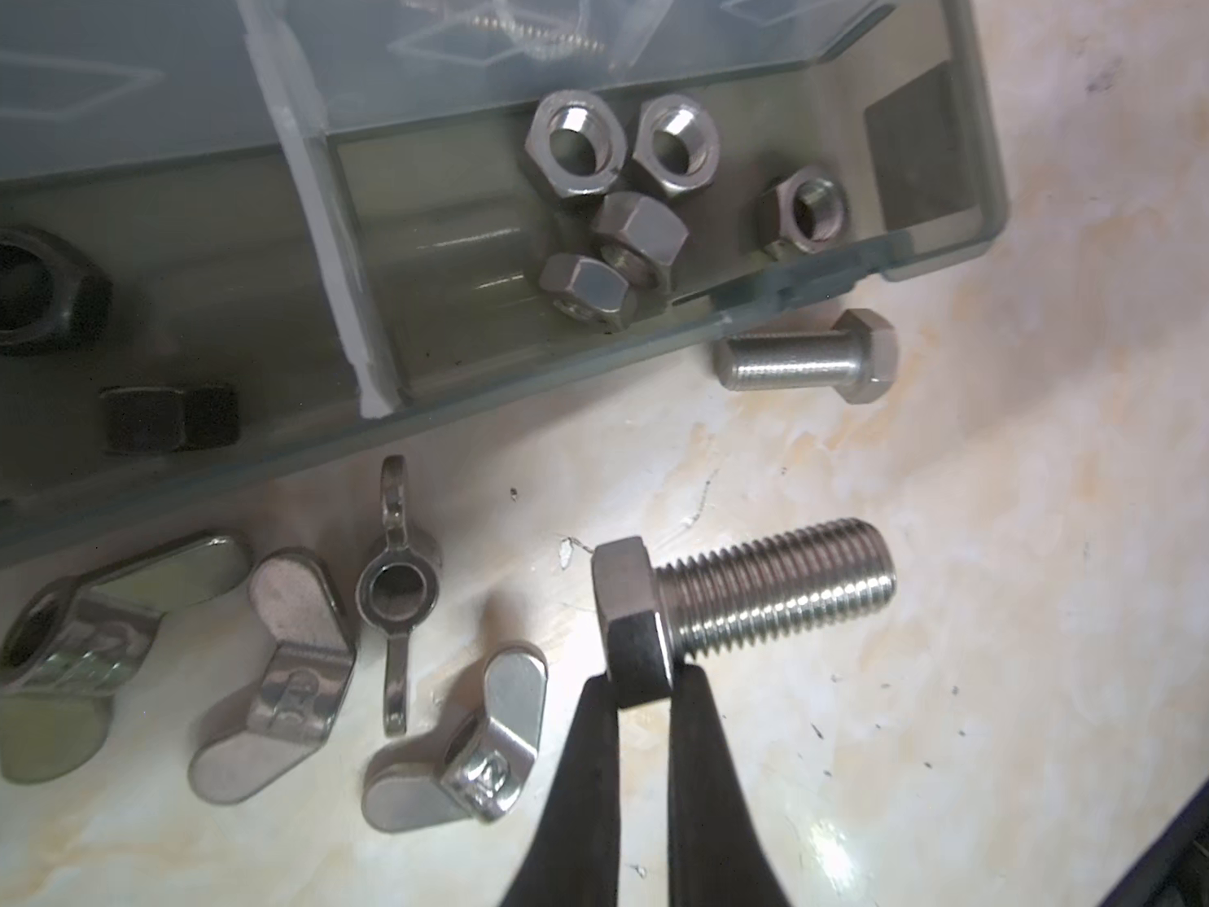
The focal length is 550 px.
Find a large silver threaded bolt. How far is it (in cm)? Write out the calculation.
Position in the image: (815, 576)
Edge pixels: (601, 629), (890, 555)
Span in the image = √((890 - 601)² + (629 - 555)²) = 298 px
True span ≈ 5.0 cm
Depth = focal length × true span / span in the image = 550 × 5.0 / 298 = 9.2 cm
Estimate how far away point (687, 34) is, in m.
0.132
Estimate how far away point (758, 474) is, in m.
0.169
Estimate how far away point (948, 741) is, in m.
0.198
